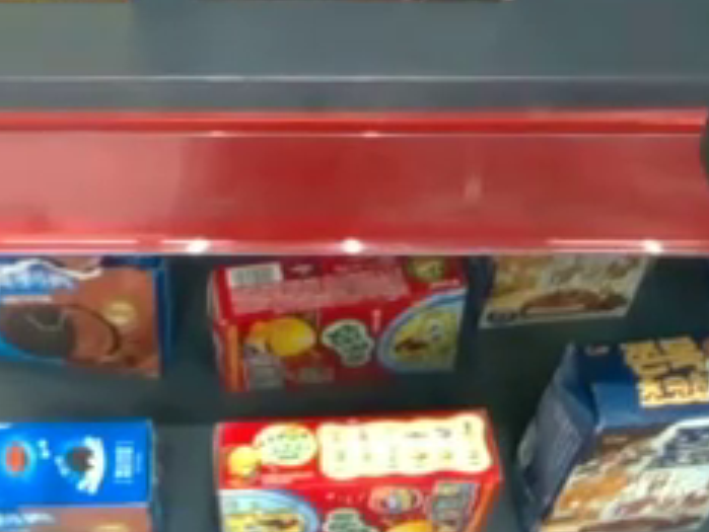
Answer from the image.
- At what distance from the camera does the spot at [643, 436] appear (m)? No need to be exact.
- 0.52 meters
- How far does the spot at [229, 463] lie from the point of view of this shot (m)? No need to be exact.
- 0.54 meters
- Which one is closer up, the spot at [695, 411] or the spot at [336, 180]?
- The spot at [336, 180]
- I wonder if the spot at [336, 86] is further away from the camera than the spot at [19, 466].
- No
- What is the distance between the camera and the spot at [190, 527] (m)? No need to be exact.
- 0.60 meters
